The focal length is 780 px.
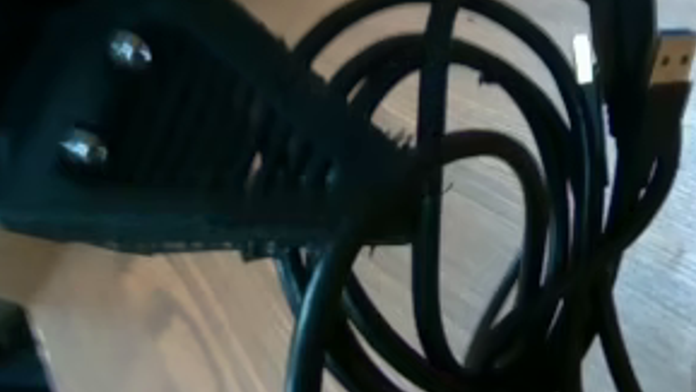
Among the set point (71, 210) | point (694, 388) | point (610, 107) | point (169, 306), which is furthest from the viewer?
point (169, 306)

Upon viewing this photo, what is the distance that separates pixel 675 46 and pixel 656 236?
0.208 m

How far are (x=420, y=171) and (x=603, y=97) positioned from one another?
61mm

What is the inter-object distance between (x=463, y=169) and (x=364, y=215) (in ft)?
1.114

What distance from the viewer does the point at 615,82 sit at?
0.583ft

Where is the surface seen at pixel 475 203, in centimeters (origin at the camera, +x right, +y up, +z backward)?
(7.6, -0.4, -45.8)

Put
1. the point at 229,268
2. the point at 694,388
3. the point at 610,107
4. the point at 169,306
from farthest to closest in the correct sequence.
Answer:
the point at 169,306 > the point at 229,268 > the point at 694,388 > the point at 610,107

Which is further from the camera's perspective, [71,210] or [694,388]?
[694,388]

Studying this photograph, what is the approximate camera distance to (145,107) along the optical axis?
5.91 inches

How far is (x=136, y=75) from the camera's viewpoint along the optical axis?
15.0cm

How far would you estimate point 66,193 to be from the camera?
14.7 centimetres

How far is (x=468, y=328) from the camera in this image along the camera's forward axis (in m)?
0.428

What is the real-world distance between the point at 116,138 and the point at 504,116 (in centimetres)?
34.5

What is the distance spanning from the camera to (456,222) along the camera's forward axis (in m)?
0.464

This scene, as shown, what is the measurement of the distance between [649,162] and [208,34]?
0.106 meters

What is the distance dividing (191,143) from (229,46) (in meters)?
0.020

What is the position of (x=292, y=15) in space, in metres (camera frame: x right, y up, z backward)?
(-0.050, 0.167, -0.722)

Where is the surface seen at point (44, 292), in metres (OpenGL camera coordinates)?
(-0.363, -0.115, -0.951)

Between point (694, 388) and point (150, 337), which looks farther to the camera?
point (150, 337)

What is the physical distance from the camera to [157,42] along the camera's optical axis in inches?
5.90

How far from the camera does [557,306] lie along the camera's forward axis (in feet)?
0.601

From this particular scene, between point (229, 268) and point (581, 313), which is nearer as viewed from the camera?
point (581, 313)

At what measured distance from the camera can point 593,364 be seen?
362mm
